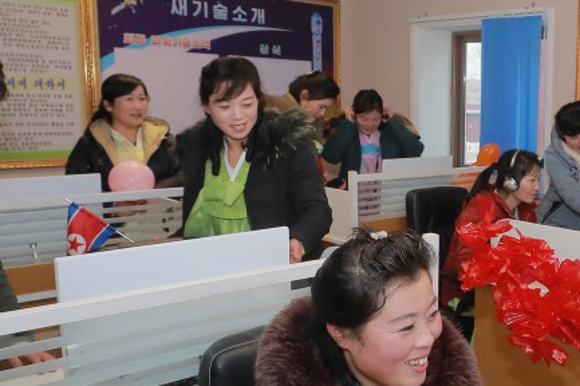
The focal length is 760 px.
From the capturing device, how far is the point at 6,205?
10.7 ft

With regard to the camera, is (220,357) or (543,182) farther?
(543,182)

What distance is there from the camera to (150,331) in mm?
1602

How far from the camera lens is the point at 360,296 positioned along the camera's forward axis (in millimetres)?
1337

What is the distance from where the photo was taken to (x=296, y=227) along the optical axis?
261 cm

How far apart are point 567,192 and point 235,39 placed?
3216 mm

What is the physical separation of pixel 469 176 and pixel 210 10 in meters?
2.40

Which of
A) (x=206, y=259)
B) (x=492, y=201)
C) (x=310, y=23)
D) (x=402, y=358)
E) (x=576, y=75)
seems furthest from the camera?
(x=310, y=23)

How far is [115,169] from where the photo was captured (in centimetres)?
334

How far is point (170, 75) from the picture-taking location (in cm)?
577

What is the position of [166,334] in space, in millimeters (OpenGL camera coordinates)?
(-253, -299, -1625)

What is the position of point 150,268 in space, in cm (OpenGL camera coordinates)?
(-28, -16, -162)

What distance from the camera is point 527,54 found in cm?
539

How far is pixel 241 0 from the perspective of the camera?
19.9ft

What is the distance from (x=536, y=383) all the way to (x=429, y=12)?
12.6 ft

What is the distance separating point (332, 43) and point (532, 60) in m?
1.88

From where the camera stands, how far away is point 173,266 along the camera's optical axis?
1654 millimetres

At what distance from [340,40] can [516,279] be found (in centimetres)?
493

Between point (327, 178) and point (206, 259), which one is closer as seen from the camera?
point (206, 259)

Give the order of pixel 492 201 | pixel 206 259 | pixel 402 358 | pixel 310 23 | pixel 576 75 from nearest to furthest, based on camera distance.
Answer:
pixel 402 358 < pixel 206 259 < pixel 492 201 < pixel 576 75 < pixel 310 23

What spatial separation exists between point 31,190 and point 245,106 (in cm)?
136

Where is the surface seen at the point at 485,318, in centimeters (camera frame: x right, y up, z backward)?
(84, -54, -314)

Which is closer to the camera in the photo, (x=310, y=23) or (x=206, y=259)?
(x=206, y=259)
